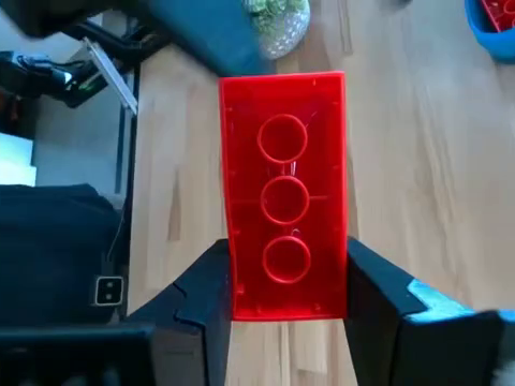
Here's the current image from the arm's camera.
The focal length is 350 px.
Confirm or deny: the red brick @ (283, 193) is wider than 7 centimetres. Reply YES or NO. NO
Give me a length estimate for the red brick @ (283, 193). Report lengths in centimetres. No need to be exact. Maybe 6 centimetres.
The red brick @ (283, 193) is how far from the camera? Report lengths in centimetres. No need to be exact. 9 centimetres, roughly.
